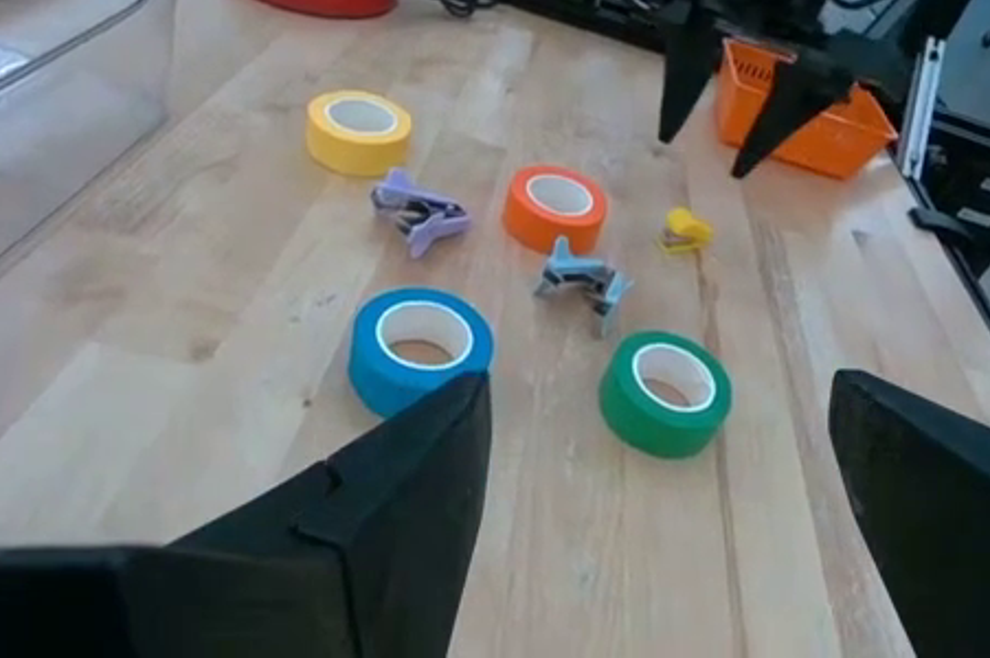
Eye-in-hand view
**If I want a cropped picture showing the blue tape roll at [413, 314] without the green tape roll at [666, 387], should I cut from the left or right side?**
Right

**Would moving the green tape roll at [666, 387] leftward in the camera view bring it horizontally closer to the blue tape roll at [413, 314]?**
Yes

